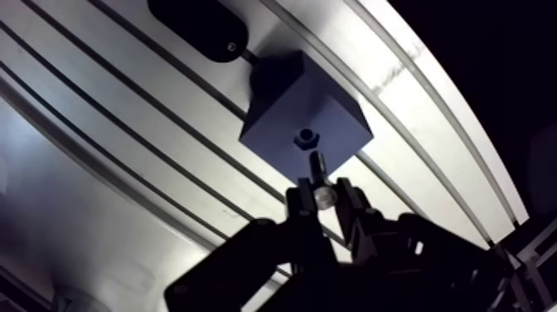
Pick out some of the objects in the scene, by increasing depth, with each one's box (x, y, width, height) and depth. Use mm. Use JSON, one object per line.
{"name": "black plastic part", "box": [309, 151, 18, 37], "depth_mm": 192}
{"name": "blue box", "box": [240, 51, 133, 132], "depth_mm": 220}
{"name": "black plastic part", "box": [294, 129, 26, 22], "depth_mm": 248}
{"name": "black plastic part", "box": [148, 0, 101, 62], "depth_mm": 254}

